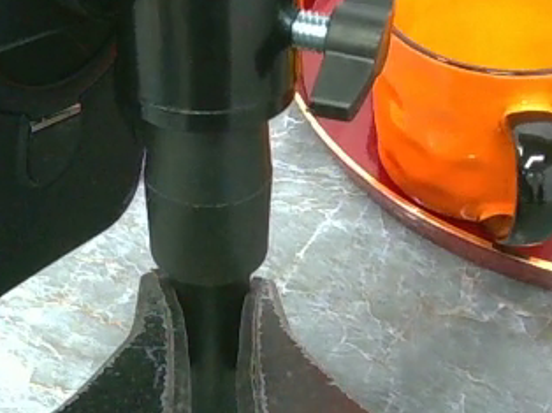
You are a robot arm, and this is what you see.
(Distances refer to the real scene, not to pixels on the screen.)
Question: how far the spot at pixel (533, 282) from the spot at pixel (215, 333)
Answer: Somewhere around 17.7 centimetres.

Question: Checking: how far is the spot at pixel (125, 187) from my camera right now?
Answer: 14.3 centimetres from the camera.

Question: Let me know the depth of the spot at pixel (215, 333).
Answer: The camera is 11.0 centimetres from the spot at pixel (215, 333).

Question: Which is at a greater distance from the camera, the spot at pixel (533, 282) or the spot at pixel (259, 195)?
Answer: The farther one is the spot at pixel (533, 282).

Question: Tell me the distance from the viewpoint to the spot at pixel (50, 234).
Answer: 12.8 centimetres or so.

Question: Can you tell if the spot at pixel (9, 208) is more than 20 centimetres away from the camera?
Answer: No.

